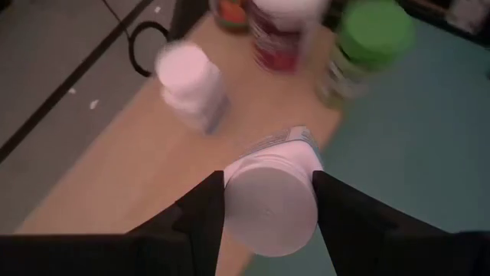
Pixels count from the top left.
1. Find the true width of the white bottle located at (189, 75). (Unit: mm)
48 mm
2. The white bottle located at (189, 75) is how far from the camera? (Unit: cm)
17.9 cm
